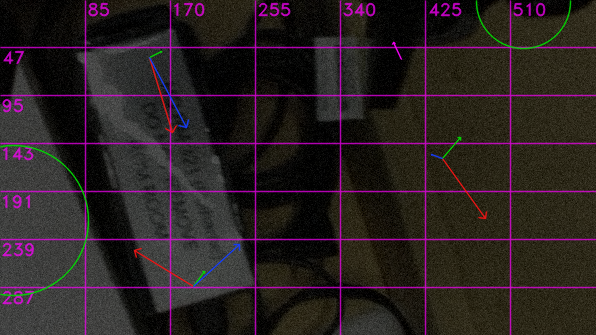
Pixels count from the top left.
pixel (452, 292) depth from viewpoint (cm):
29.0
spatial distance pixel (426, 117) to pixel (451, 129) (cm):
1.2
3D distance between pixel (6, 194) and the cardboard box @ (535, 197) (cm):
22.4
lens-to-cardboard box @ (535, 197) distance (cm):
27.9
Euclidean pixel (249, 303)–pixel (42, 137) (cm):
12.0
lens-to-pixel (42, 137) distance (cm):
27.8
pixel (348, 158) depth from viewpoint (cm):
31.5
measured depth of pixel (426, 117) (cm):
27.5
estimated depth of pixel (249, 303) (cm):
31.3
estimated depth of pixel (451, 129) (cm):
27.5
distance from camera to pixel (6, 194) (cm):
27.6
